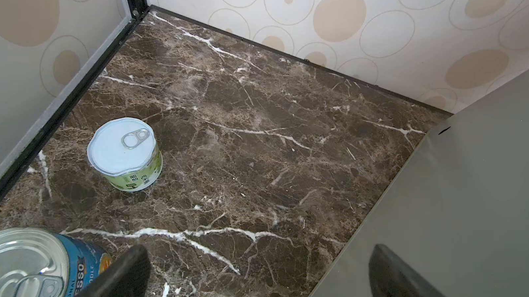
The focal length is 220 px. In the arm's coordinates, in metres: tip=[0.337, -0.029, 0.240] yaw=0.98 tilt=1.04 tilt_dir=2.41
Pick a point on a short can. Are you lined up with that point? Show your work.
Short can: pixel (123, 149)
Spot straight below the gripper: (214, 274)
Error right in the picture: about -0.127 m
Error up in the picture: about 0.123 m
Picture right, in the arm's axes = (cos(yaw), sin(yaw)) = (cos(0.98), sin(0.98)) = (0.557, 0.830)
Picture up, in the arm's axes = (-sin(yaw), cos(yaw)) = (-0.830, 0.557)
Move = error right * picture right + error up * picture up = -0.127 * (0.557, 0.830) + 0.123 * (-0.830, 0.557) = (-0.173, -0.037) m
Target = tip + move = (0.337, -0.029) + (-0.173, -0.037) = (0.164, -0.066) m
Length of the move = sqrt((-0.173)^2 + (-0.037)^2) = 0.177 m
Lined up (within 0.02 m)? 0.177 >= 0.02, so no
